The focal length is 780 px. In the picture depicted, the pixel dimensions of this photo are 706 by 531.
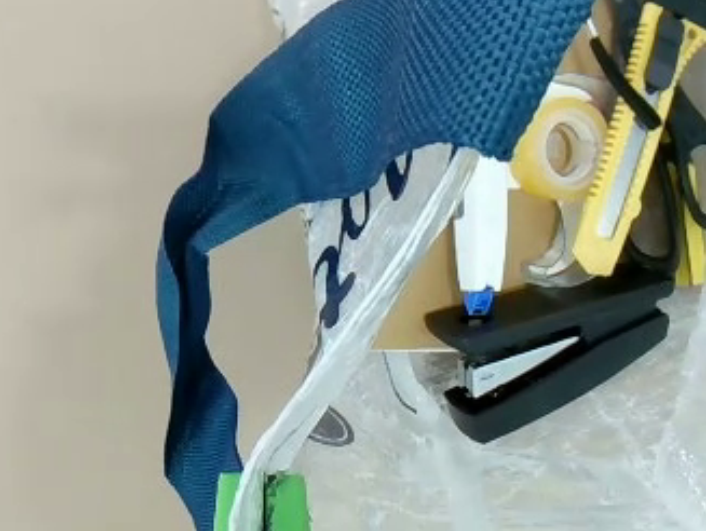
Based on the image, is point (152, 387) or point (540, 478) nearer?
point (540, 478)

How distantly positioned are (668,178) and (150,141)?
24.1cm

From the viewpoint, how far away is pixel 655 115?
31.8cm

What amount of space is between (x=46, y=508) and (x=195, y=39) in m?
0.248

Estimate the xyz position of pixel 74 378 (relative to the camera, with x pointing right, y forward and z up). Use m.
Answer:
(-0.136, 0.364, -0.054)

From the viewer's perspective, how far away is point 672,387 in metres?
0.330

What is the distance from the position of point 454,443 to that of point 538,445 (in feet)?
0.124

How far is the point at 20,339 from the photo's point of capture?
35.9cm

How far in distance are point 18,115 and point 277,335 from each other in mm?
164

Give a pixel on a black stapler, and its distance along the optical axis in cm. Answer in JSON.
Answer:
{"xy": [547, 355], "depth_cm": 33.7}

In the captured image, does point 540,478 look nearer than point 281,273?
Yes

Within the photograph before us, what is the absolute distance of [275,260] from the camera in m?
0.365

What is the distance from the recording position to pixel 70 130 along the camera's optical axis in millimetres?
348

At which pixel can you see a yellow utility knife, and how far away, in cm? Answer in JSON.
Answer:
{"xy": [648, 50], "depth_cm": 31.8}

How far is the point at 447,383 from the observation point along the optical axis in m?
0.349

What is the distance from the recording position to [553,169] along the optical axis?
0.336m

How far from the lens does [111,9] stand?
34.2 centimetres

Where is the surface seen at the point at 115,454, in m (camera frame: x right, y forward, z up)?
(-0.118, 0.371, -0.094)
